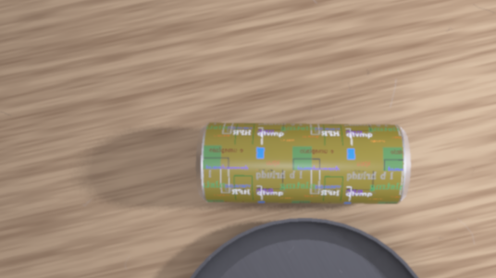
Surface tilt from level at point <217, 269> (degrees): 32
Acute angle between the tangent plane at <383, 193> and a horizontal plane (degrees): 46
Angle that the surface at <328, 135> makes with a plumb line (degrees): 47
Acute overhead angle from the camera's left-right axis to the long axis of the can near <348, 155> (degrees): 1
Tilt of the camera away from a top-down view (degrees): 5
